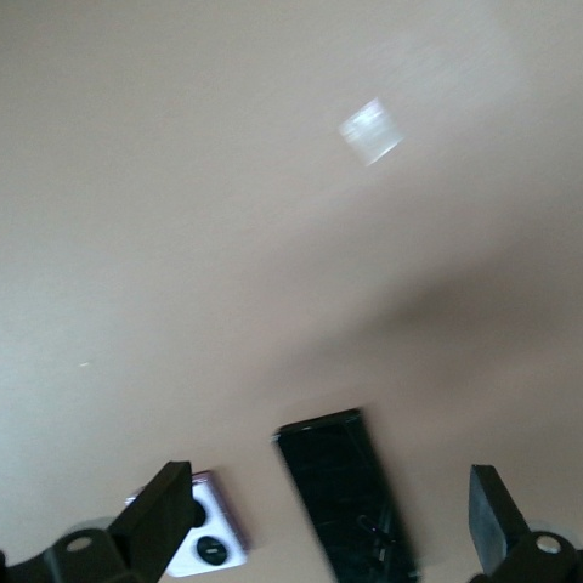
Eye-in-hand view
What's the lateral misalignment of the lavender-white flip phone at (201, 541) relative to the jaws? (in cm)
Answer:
left: 12.3cm
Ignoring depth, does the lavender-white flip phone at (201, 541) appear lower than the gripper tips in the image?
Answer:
yes
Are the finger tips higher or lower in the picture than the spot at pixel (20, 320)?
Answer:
lower
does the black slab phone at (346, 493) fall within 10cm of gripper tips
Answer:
no
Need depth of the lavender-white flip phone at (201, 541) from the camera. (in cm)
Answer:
about 38.6cm
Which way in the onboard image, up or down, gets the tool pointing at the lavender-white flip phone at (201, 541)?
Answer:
down
